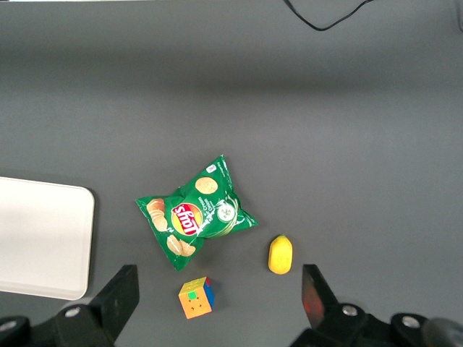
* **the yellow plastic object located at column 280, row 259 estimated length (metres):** 0.078
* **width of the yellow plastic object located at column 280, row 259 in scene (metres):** 0.044
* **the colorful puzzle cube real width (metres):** 0.064
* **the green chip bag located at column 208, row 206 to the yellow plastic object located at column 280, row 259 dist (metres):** 0.180
